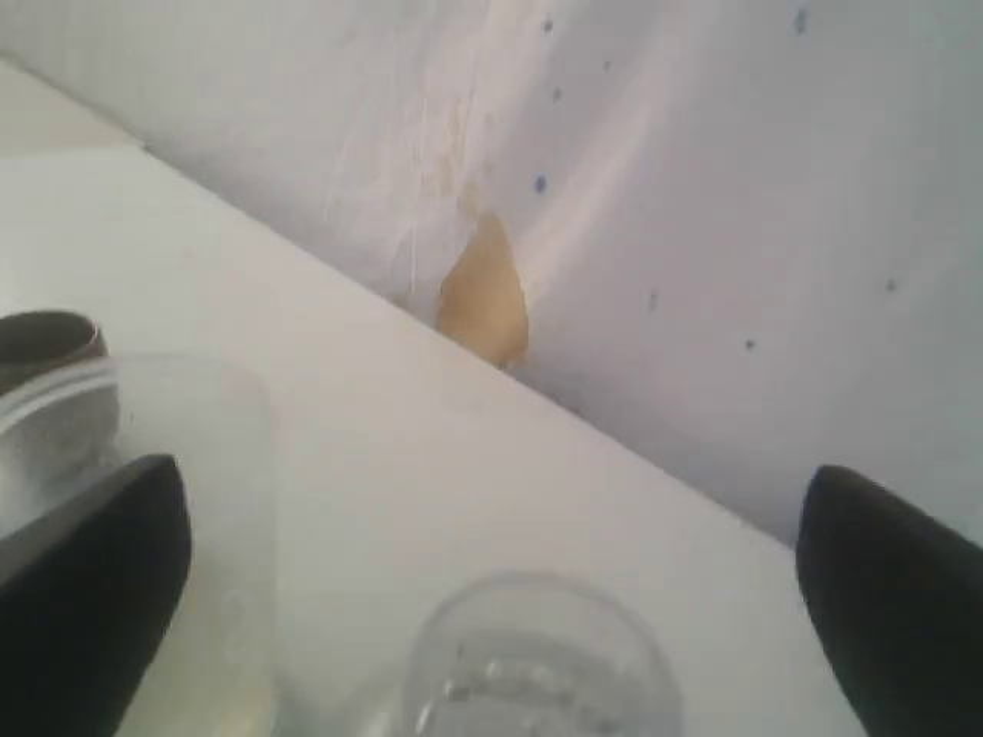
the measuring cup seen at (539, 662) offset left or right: right by 1.0 in
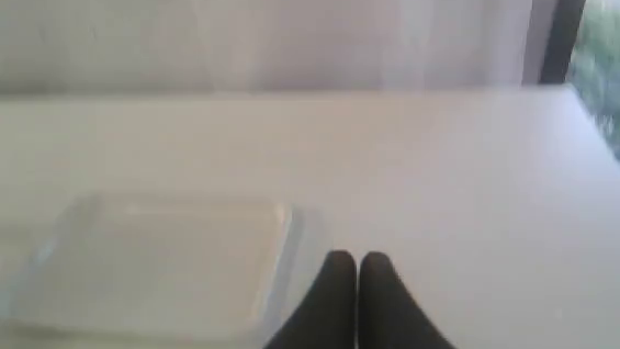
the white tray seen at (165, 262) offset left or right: left by 6.9 in
